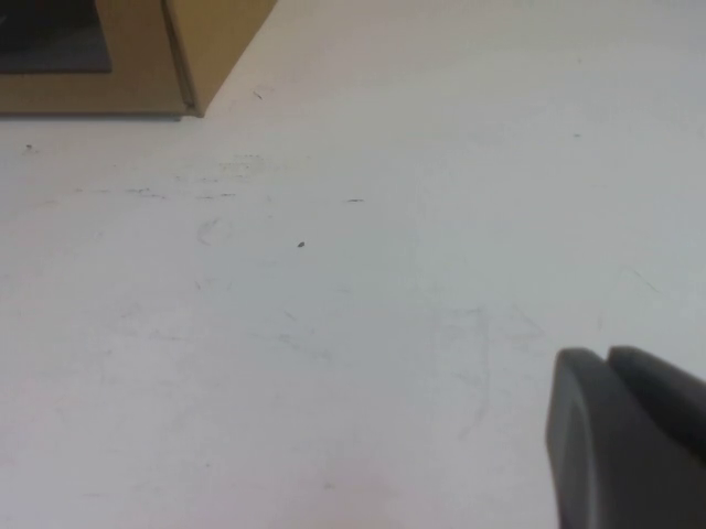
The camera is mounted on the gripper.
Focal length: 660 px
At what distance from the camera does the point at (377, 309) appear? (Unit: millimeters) 324 mm
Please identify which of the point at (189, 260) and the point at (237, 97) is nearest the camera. the point at (189, 260)
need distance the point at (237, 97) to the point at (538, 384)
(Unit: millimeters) 338 mm
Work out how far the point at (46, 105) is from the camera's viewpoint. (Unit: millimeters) 502 mm
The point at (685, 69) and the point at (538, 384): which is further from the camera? the point at (685, 69)
